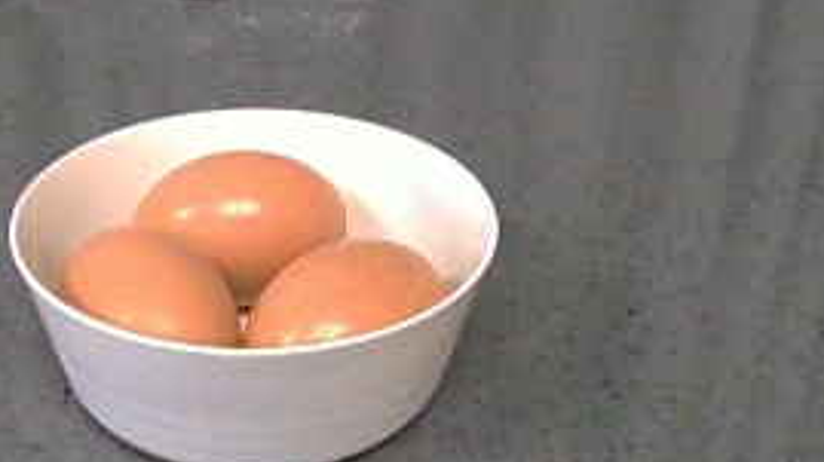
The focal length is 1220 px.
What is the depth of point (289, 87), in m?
0.489
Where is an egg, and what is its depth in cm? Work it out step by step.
Position in the image: (356, 286)
Edge pixels: (248, 316), (430, 264)
Apparent size = sqrt((430 - 248)**2 + (316 - 264)**2) = 189 px
True size ~ 4.5 cm
Depth = focal length * true size / apparent size = 1220 * 4.5 / 189 = 29.0 cm
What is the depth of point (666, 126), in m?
0.458
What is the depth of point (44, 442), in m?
0.297
